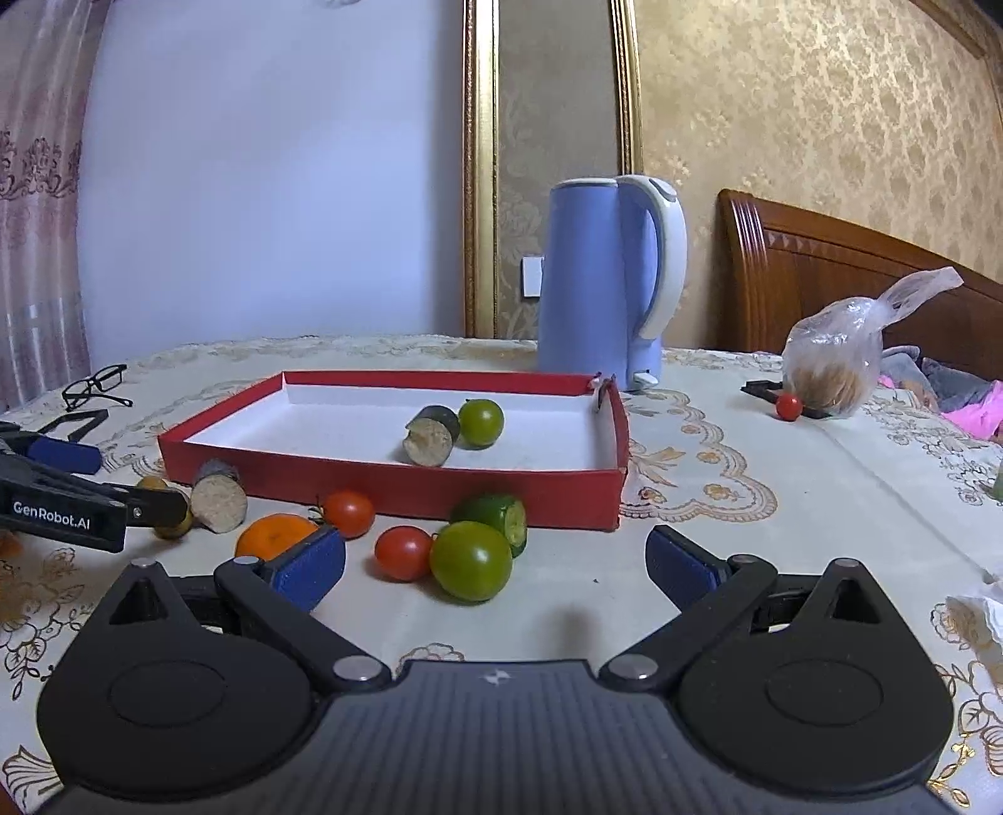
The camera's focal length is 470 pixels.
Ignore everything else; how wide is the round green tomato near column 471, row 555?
About 1.3 inches
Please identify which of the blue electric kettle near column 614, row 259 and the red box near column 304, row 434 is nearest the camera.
The red box
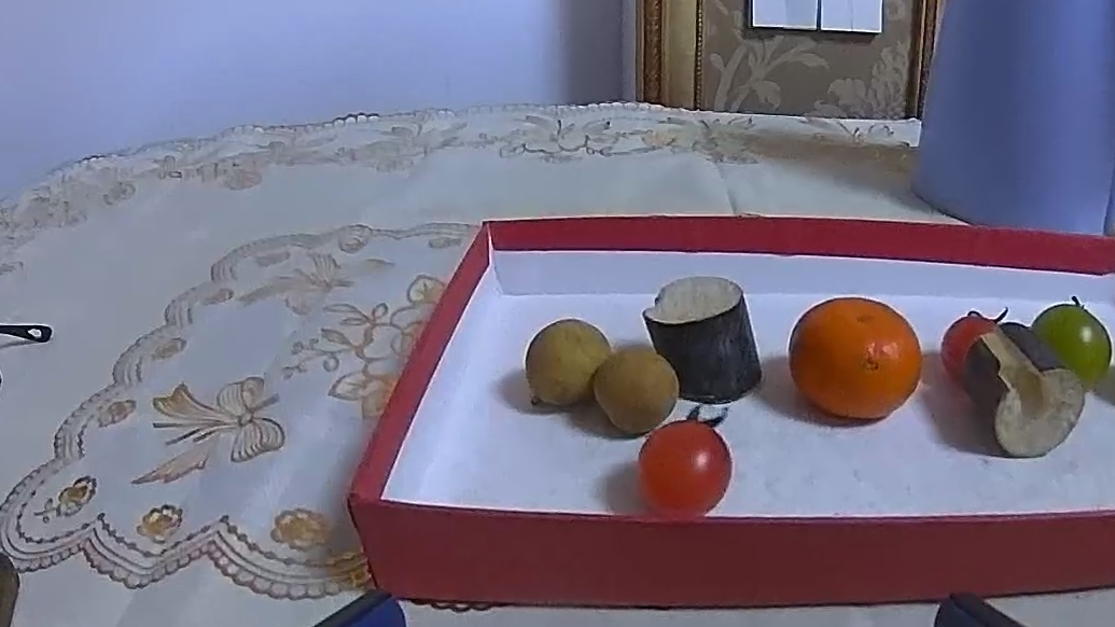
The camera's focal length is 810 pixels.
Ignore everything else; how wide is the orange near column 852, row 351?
About 1.8 inches
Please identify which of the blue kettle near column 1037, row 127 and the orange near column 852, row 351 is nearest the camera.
The orange
